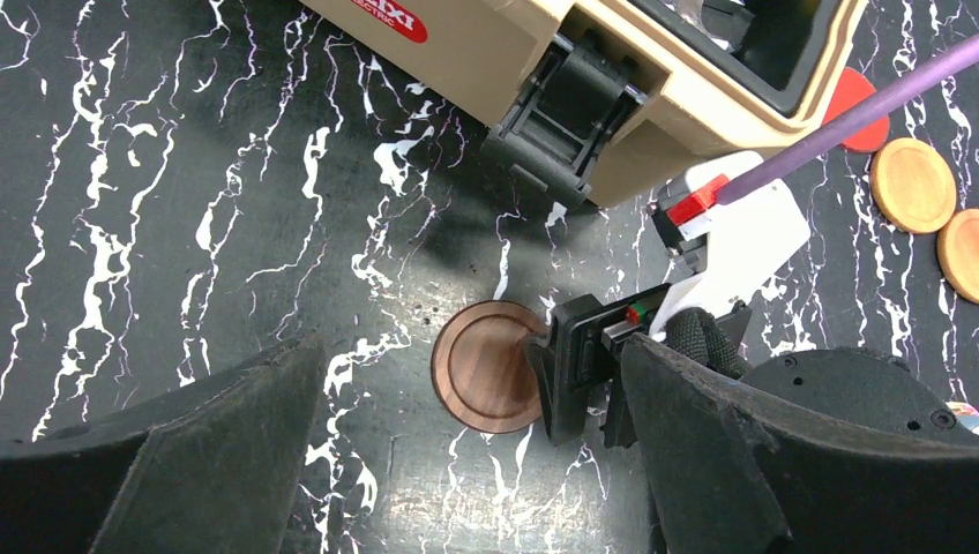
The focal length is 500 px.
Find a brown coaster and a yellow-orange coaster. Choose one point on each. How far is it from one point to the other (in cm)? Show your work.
Brown coaster: pixel (484, 377), depth ~ 34.0 cm
Yellow-orange coaster: pixel (912, 181), depth ~ 44.8 cm
Offset in the image plane ~ 42.0 cm
Depth offset = 44.8 - 34.0 = 10.8 cm
Distance = sqrt(offset in the image plane**2 + depth offset**2) = sqrt(42.0**2 + 10.8**2) = 43.4 cm
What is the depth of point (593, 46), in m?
0.220
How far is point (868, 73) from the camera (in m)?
0.467
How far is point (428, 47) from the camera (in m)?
0.309
